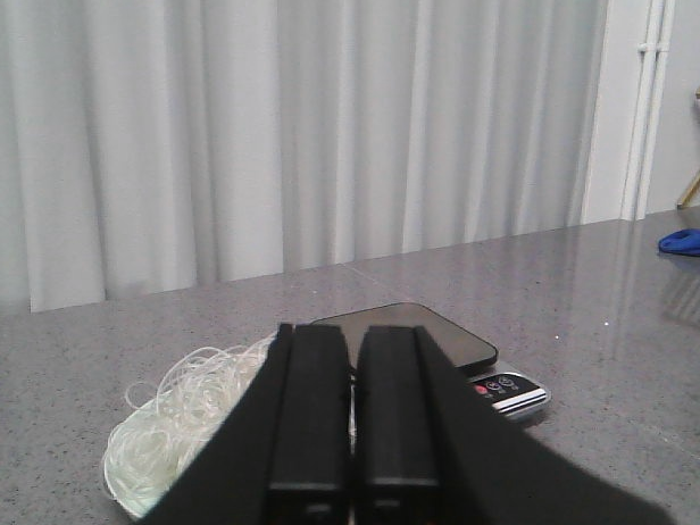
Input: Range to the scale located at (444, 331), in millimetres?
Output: 543 mm
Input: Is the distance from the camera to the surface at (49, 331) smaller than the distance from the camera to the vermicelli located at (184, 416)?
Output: no
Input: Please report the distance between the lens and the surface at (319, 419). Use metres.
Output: 0.086 m
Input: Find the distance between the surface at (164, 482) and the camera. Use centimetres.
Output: 35.5 cm
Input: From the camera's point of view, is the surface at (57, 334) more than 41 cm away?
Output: yes
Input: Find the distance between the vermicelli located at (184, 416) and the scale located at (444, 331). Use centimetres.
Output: 26.5 cm
